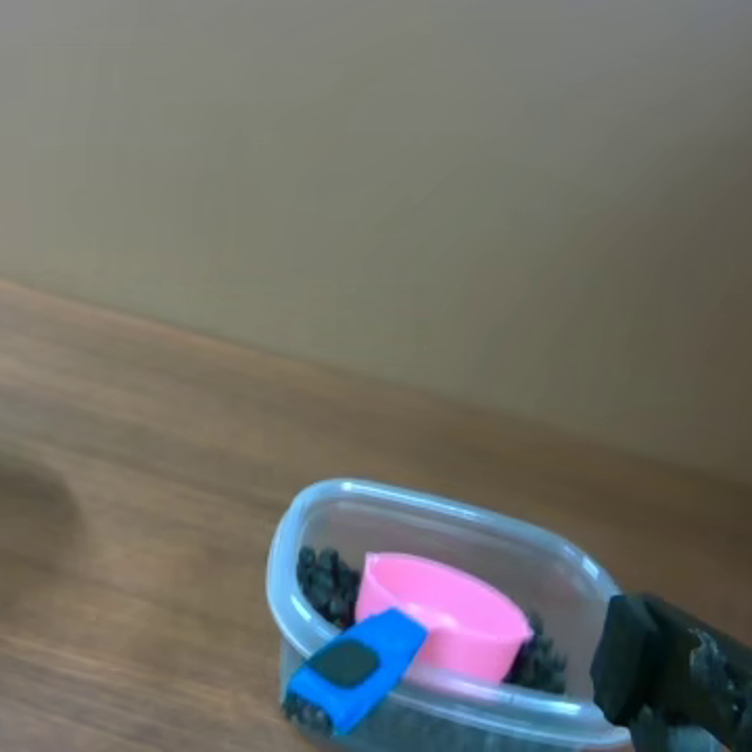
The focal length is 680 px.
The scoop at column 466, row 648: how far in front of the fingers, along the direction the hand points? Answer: 125 mm
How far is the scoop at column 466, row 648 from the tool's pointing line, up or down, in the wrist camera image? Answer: down by 136 mm
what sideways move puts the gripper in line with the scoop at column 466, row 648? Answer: right by 69 mm
